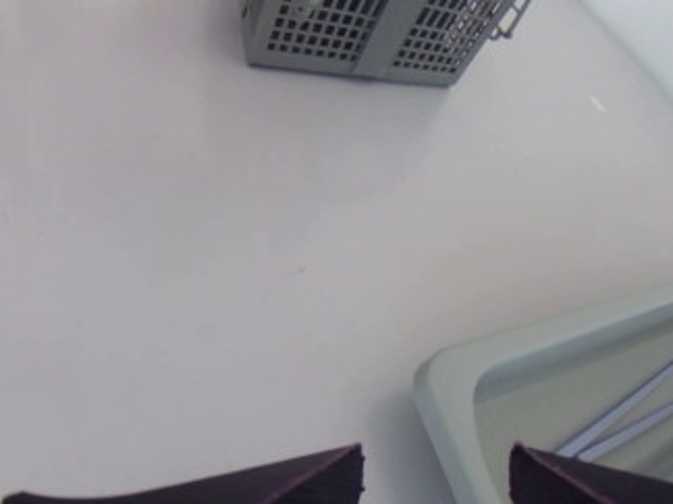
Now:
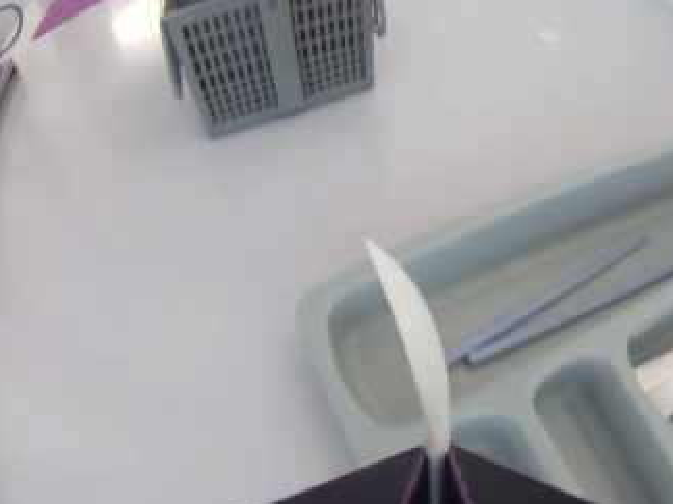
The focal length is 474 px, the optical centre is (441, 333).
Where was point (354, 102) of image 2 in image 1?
[424, 95]
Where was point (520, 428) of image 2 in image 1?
out of view
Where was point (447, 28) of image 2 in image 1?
[513, 56]
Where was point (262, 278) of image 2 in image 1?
[321, 294]
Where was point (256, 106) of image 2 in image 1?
[330, 50]
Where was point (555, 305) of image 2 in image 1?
[635, 407]
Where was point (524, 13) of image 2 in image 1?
[576, 71]
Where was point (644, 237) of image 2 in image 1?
out of view
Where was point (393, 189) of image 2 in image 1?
[483, 224]
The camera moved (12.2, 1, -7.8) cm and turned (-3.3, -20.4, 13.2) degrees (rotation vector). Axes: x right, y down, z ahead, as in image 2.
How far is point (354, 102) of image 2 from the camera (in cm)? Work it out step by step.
Same point in image 1: (424, 95)
Lens distortion: too large to triangulate
Estimated depth ≈ 34.0 cm
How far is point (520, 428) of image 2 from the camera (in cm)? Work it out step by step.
Same point in image 1: out of view, so can't triangulate
Estimated depth ≈ 19.6 cm
